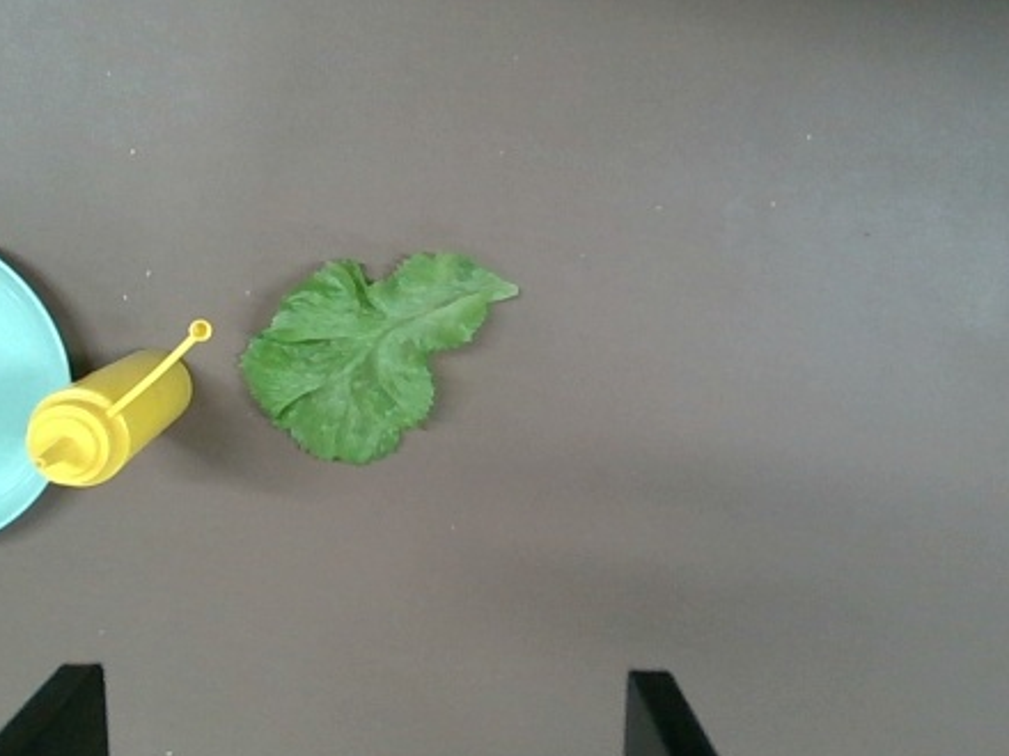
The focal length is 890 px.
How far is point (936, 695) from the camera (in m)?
0.609
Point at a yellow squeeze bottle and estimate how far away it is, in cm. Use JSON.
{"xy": [88, 427], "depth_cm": 39.8}
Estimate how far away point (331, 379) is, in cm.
54.3
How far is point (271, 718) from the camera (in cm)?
58.7
